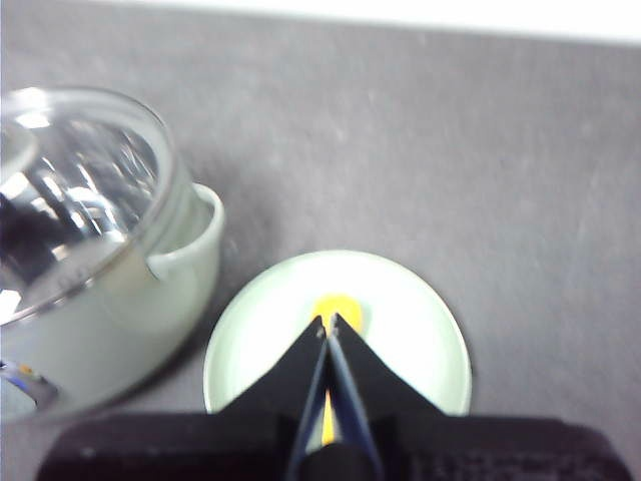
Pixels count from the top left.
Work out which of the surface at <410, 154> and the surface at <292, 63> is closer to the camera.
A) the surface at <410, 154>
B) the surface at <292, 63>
A)
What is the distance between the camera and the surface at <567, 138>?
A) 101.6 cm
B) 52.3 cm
B)
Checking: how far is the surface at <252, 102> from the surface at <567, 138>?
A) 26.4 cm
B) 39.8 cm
B)
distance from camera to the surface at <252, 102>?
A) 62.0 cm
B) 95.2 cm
A)
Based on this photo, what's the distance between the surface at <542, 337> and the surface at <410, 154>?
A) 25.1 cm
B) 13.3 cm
A)
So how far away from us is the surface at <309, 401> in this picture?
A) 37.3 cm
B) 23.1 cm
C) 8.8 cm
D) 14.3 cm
C)
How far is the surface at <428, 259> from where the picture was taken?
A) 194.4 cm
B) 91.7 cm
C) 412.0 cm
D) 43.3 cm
D)
